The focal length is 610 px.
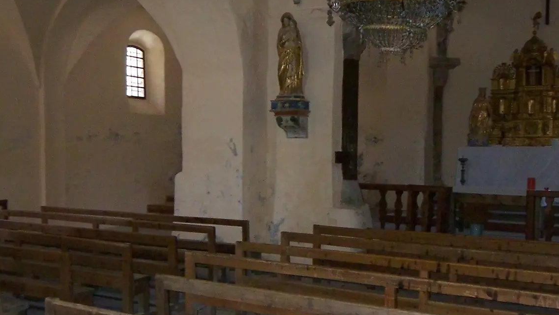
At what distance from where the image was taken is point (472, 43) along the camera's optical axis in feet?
38.6

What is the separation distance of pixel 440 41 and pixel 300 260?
6080mm

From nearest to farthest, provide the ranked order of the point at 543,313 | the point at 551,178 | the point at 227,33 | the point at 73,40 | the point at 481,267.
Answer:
the point at 481,267, the point at 543,313, the point at 227,33, the point at 551,178, the point at 73,40

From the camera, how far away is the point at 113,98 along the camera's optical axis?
11495 mm

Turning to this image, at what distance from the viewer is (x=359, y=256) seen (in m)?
4.36

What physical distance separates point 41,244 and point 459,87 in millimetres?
8685

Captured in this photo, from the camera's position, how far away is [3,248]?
4979mm

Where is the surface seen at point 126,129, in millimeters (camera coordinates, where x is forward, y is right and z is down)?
(11694, -2885, -520)

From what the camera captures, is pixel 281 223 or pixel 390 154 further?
pixel 390 154

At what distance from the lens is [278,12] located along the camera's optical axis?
784cm

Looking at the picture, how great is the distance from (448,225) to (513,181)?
1.68m

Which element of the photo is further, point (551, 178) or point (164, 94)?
point (164, 94)

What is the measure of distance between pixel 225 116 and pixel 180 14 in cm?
139

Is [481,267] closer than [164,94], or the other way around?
[481,267]

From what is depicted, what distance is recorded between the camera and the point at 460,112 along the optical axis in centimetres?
1179

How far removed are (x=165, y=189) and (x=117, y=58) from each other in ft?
8.98

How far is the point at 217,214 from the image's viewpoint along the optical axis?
7665 millimetres

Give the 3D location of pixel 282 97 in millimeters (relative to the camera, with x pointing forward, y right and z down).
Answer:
(7505, 40, -741)

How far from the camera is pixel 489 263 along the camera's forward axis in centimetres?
467

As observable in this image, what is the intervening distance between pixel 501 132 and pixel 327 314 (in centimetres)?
910

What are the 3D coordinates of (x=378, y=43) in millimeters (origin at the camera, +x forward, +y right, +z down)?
(5937, 971, -1119)

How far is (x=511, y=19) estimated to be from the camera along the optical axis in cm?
1155

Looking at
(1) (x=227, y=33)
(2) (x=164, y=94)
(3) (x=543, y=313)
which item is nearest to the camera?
(3) (x=543, y=313)
